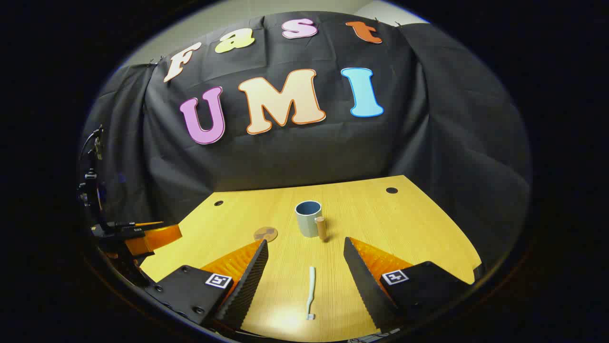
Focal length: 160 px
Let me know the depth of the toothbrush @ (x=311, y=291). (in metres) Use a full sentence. The depth of the toothbrush @ (x=311, y=291) is 0.24 metres.
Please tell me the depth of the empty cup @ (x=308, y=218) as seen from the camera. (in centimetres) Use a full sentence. Relative to the camera, the empty cup @ (x=308, y=218) sits at a depth of 40 centimetres.
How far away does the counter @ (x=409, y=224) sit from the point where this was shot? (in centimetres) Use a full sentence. Looking through the camera, the counter @ (x=409, y=224) is about 37 centimetres away.
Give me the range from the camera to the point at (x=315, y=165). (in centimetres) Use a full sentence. Relative to the camera, the point at (x=315, y=165) sits at a depth of 75 centimetres.
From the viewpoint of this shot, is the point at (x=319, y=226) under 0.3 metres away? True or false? False
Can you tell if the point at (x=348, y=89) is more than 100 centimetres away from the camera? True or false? False
